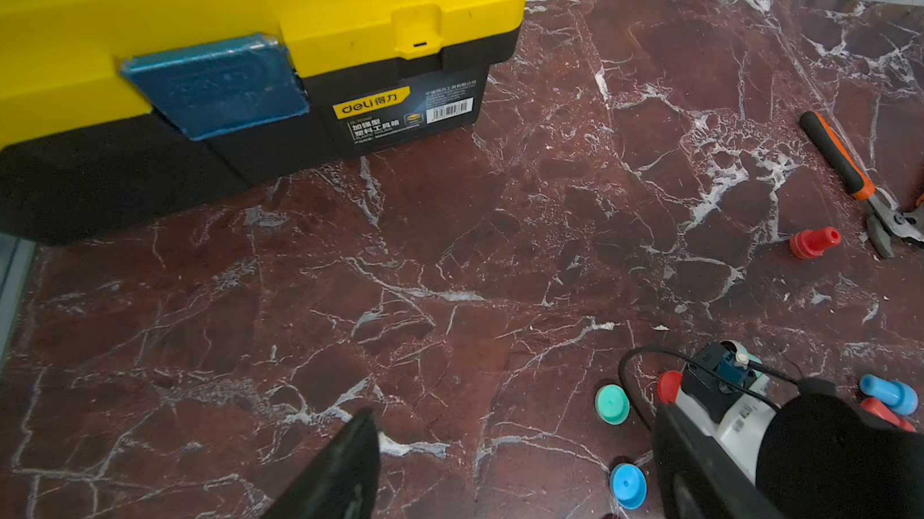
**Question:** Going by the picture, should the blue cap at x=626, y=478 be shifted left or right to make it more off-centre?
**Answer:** Right

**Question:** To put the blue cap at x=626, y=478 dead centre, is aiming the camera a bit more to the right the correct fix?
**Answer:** Yes

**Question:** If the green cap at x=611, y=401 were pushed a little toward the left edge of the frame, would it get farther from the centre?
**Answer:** No

